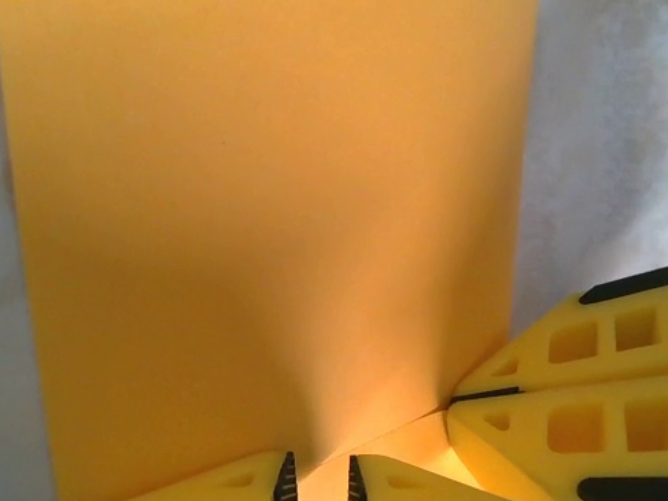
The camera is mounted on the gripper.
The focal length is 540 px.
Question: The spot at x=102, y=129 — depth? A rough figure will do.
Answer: Looking through the camera, the spot at x=102, y=129 is about 0.06 metres away.

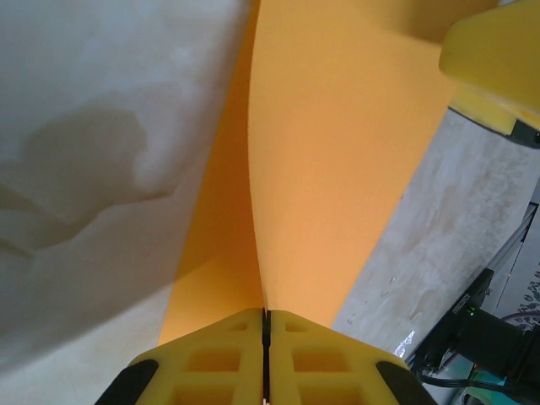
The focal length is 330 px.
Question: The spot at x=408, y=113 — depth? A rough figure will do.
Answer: Looking through the camera, the spot at x=408, y=113 is about 0.14 metres away.

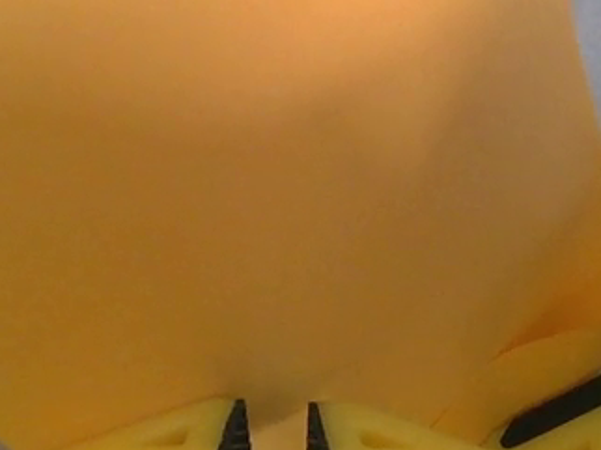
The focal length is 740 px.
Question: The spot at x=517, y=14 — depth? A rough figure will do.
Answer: Looking through the camera, the spot at x=517, y=14 is about 0.11 metres away.

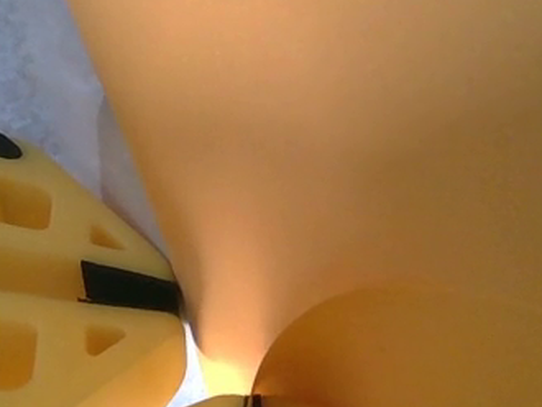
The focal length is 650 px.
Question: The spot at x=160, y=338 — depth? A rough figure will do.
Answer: Looking through the camera, the spot at x=160, y=338 is about 0.09 metres away.

